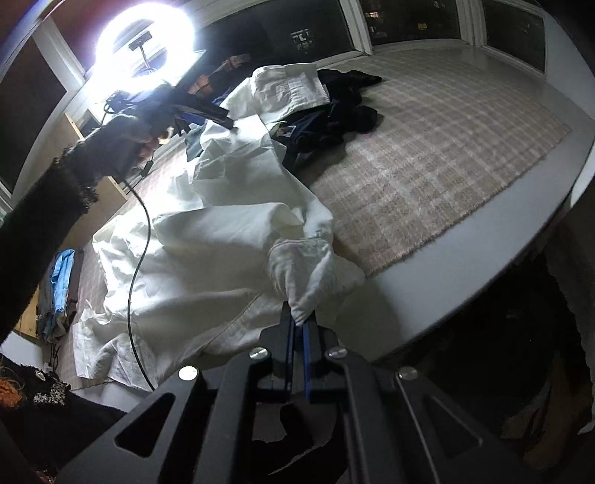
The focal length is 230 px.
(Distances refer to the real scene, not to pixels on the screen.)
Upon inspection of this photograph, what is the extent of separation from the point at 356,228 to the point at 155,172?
0.62 metres

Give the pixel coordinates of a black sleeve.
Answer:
[74,186]

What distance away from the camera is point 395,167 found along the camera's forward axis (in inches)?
10.17

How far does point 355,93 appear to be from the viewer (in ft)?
1.21

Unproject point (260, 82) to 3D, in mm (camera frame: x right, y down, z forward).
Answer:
(-85, -364, 401)

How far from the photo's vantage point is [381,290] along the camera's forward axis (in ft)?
0.62

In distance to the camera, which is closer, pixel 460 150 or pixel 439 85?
pixel 460 150

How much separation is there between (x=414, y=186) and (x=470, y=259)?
4.19 inches

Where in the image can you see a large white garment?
(208, 261)

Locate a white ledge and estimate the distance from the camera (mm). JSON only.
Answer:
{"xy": [428, 298], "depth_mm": 170}

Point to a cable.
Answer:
(130, 290)

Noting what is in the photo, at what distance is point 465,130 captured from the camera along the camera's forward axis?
247 millimetres

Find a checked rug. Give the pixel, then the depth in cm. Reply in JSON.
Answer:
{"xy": [428, 168], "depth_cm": 23.8}

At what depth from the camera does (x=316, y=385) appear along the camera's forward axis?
67 millimetres

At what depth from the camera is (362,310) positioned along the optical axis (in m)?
0.19

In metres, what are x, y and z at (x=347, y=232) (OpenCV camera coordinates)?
(0.050, -0.017, 0.231)

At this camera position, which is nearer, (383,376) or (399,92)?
(383,376)

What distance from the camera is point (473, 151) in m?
0.22

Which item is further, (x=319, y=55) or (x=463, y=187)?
(x=319, y=55)

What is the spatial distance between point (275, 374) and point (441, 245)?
0.19 metres

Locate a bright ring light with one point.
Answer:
[145,48]

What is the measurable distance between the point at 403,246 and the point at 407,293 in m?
0.05

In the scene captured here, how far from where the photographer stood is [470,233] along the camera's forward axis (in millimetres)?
180
